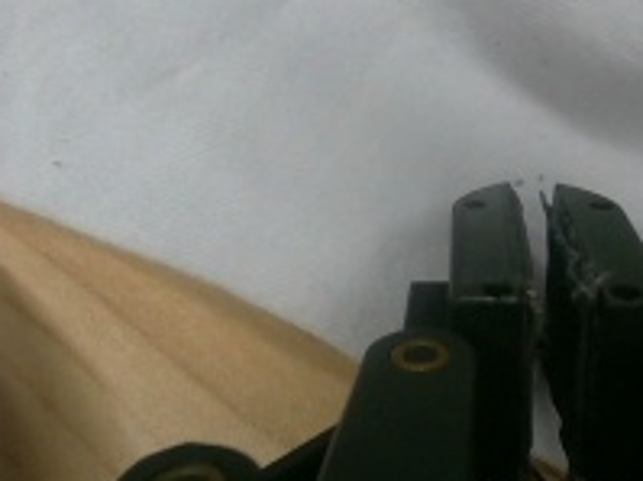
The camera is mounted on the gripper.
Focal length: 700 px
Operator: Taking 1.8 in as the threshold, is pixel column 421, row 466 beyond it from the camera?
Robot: Yes.
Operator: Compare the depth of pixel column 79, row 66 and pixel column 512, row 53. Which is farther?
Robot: Pixel column 79, row 66.
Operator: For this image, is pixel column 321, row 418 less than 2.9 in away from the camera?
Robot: No.
